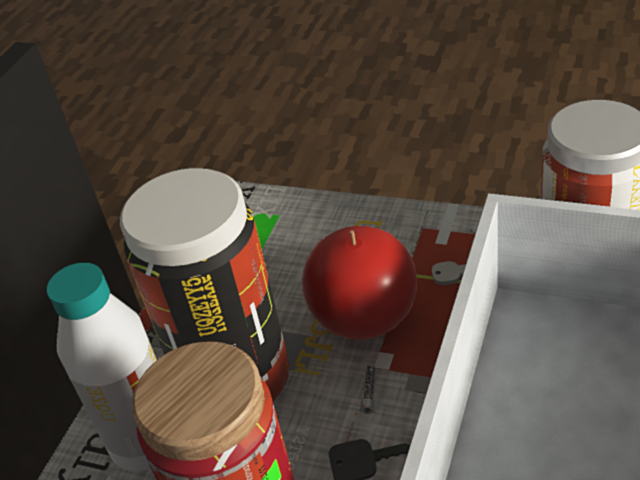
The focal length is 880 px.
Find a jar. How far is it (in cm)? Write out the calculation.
Position in the image: (208, 417)
Endpoints: (132, 411), (274, 411)
Apparent size = 274 − 132 = 142 px
Physical size ≈ 6.7 cm
Depth = focal length × physical size ÷ apparent size = 880 × 6.7 ÷ 142 = 41.5 cm
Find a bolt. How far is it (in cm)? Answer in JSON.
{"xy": [368, 391], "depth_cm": 55.6}
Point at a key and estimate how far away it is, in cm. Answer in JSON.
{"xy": [360, 458], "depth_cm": 52.5}
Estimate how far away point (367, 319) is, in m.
0.558
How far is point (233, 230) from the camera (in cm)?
47.4
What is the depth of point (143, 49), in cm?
270.8
